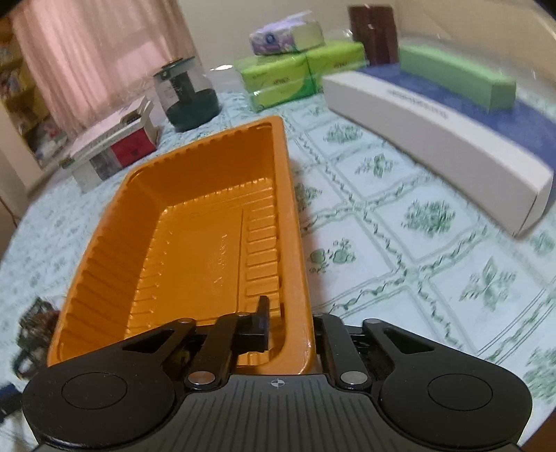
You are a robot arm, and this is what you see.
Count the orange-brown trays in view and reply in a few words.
one tray
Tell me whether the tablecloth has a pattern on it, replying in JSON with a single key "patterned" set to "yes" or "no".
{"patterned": "yes"}
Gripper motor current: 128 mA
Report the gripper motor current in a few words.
128 mA
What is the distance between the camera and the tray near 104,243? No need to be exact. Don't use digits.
one hundred ninety-six millimetres
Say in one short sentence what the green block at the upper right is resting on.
The green block is on the blue top of a long white-sided object.
